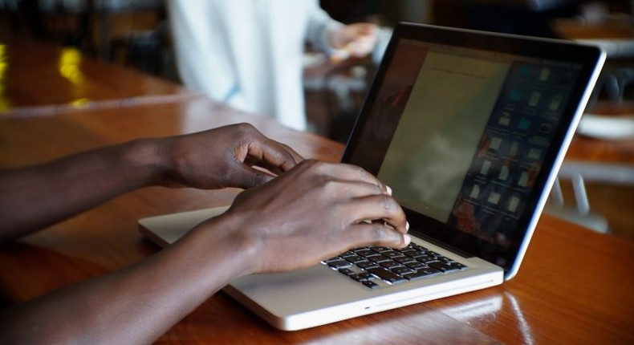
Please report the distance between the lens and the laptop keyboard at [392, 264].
From the lens, the laptop keyboard at [392, 264] is about 1137 mm away.
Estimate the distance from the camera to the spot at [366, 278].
The range from the camera to the spot at [366, 278] is 1108 mm.
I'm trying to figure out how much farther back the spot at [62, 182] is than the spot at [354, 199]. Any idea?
The extra depth of the spot at [62, 182] over the spot at [354, 199] is 253 mm.
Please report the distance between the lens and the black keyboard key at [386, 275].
The depth of the black keyboard key at [386, 275] is 1112 mm.
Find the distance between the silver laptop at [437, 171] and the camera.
Looking through the camera, the silver laptop at [437, 171] is about 1230 mm away.
